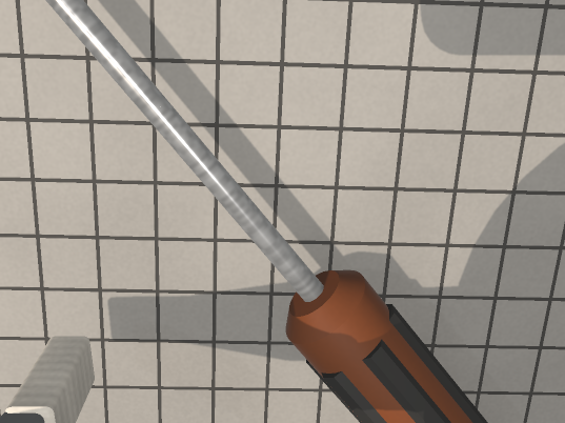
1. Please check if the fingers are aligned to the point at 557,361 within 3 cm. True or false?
false
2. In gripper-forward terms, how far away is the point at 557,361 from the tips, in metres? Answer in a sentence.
Ignoring sideways offset, the point at 557,361 is ahead of the fingertips along the gripper's pointing direction by 0.015 m.
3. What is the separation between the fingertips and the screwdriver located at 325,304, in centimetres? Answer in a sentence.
Distance from the claw tips to the screwdriver located at 325,304 is estimated at 1.0 cm.
